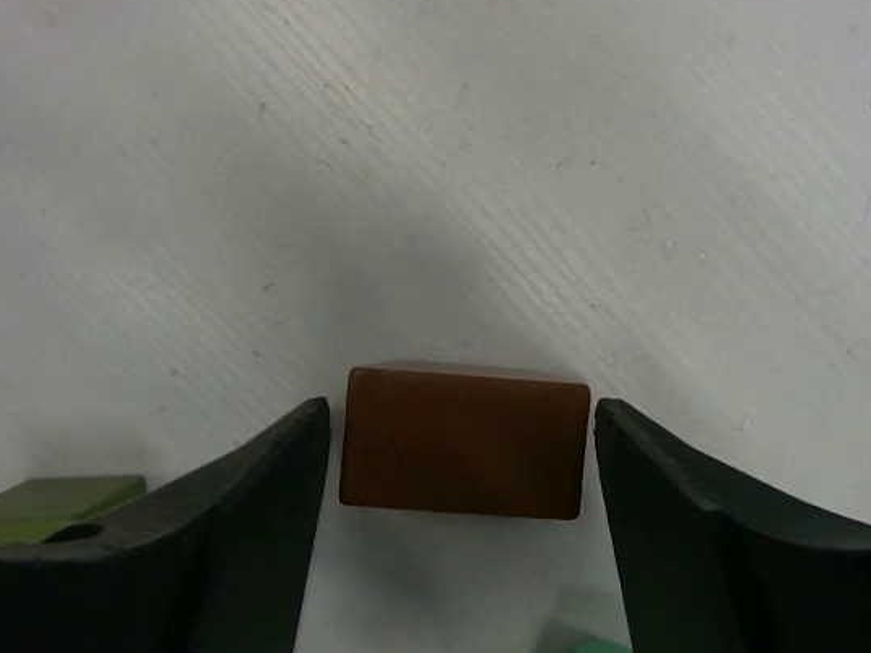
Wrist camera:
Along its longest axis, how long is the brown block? 5.0 centimeters
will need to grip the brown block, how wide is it 3.0 centimeters
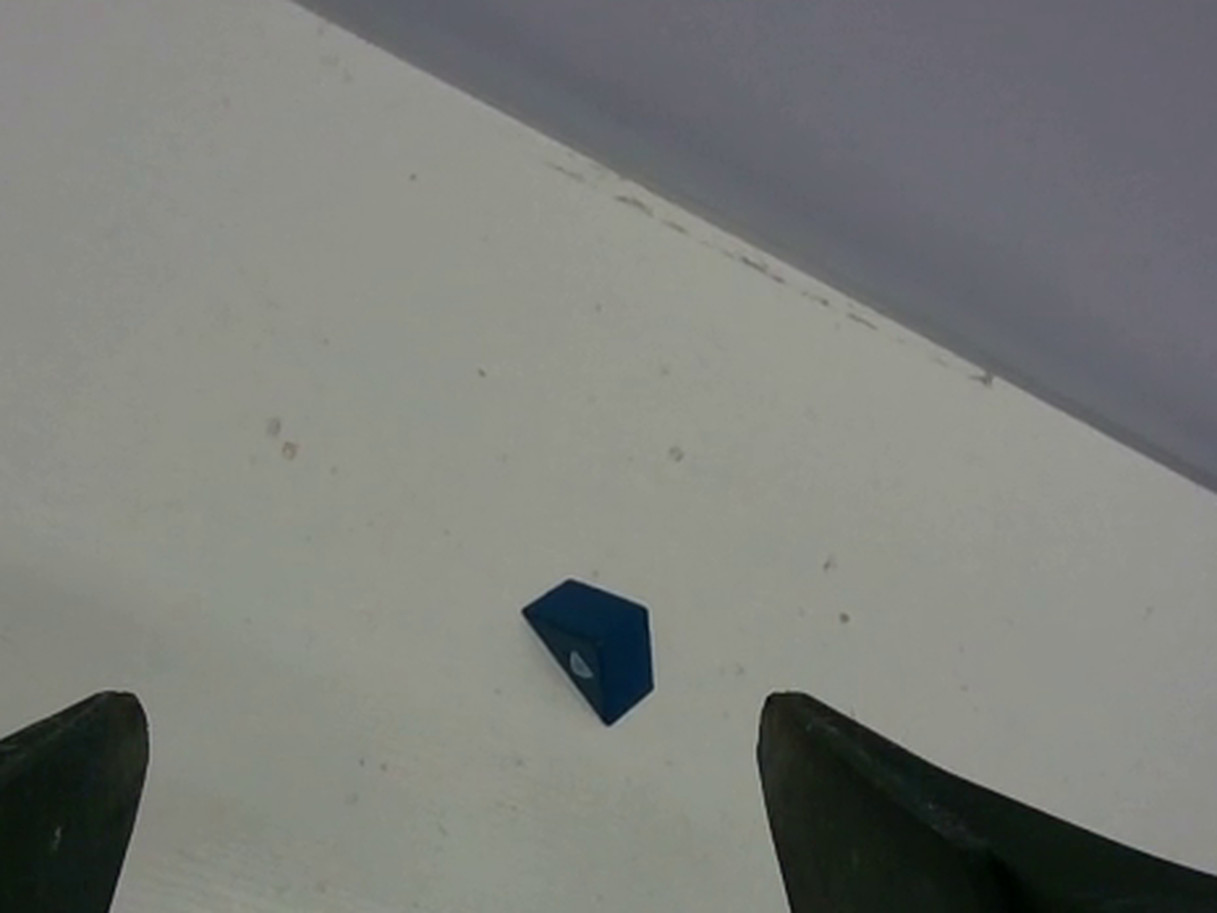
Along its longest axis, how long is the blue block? 5.5 centimeters
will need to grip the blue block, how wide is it 3.8 centimeters
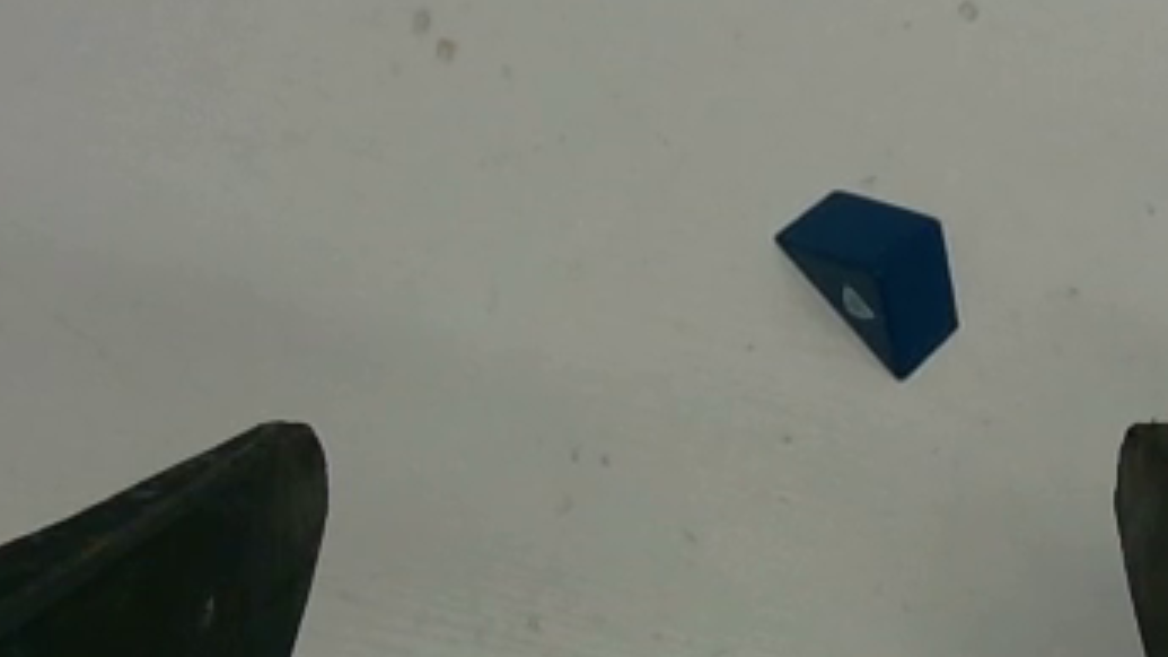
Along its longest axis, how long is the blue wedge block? 5.6 centimeters
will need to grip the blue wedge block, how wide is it 3.9 centimeters
